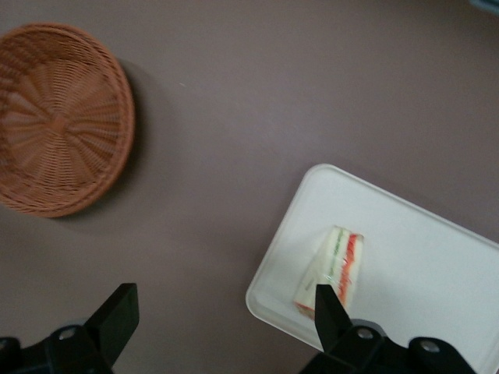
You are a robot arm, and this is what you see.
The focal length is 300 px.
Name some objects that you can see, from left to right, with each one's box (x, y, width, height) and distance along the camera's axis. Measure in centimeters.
1. brown wicker basket: [0, 23, 134, 194], 49.1 cm
2. white plastic tray: [246, 164, 253, 210], 45.1 cm
3. wrapped sandwich: [294, 226, 69, 93], 41.6 cm

